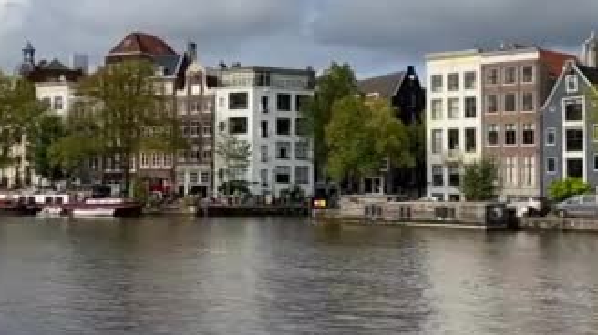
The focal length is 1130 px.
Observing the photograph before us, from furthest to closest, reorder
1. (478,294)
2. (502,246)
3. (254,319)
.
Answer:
(502,246) → (478,294) → (254,319)

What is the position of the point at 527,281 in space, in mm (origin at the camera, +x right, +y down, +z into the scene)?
(9019, 4488, 44896)

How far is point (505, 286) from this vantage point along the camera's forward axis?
42863 mm

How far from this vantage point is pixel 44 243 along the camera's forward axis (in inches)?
2614

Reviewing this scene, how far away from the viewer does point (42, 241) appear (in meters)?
68.1

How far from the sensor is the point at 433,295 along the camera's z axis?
3975 centimetres

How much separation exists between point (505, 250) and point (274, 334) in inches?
1373

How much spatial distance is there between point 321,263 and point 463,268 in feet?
21.9

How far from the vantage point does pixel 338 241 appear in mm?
70848

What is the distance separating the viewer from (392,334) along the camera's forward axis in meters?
31.0

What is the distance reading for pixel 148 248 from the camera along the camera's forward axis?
61.8 m

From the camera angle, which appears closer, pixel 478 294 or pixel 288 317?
pixel 288 317

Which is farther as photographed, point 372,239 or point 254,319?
point 372,239

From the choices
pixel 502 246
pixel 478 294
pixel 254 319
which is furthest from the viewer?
pixel 502 246

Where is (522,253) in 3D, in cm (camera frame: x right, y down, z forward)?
(1184, 459, 6033)

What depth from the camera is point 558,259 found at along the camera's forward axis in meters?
56.1

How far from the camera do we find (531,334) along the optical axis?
1220 inches

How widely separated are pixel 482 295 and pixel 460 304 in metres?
2.83

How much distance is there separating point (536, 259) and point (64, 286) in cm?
2511

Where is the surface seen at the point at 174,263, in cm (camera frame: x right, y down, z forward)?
(-578, 442, 5214)

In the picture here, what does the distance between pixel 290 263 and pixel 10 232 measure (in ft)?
107

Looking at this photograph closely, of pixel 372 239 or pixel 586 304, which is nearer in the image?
pixel 586 304

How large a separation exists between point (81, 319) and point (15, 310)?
114 inches
